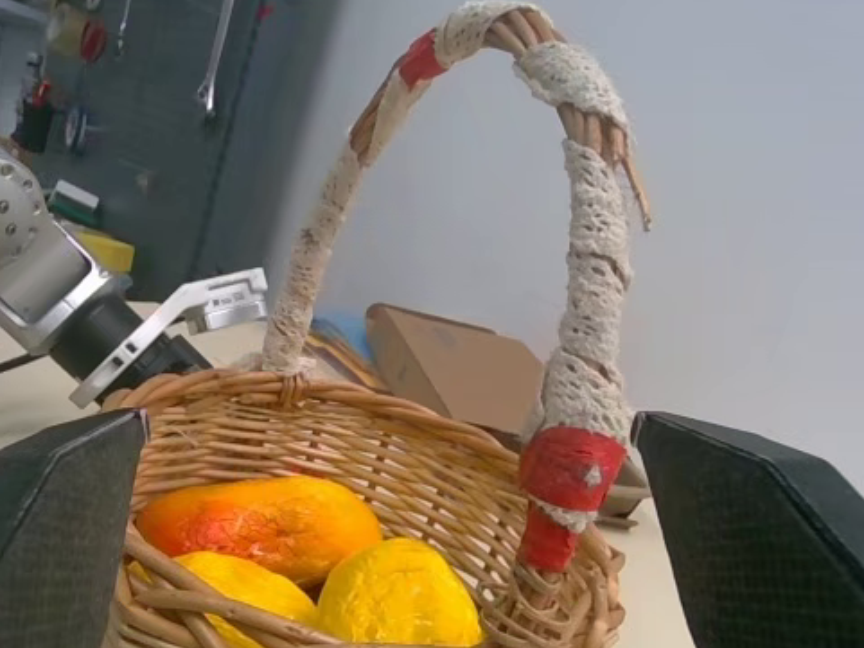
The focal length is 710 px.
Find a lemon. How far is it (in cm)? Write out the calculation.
Pixel: (394, 593)
Edge pixels: (323, 587), (467, 594)
Size in pixels = √((467 − 323)² + (594 − 587)²) = 144 px
Real size ≈ 4.5 cm
Distance = focal length × real size / size in pixels = 710 × 4.5 / 144 = 22.2 cm
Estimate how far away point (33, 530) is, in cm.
6.5
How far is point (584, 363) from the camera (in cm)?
16.3
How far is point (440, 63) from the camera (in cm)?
23.3
